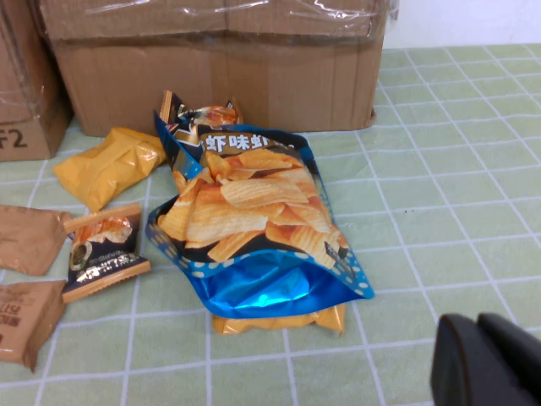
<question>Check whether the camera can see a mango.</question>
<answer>No</answer>
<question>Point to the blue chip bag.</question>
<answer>[254, 228]</answer>
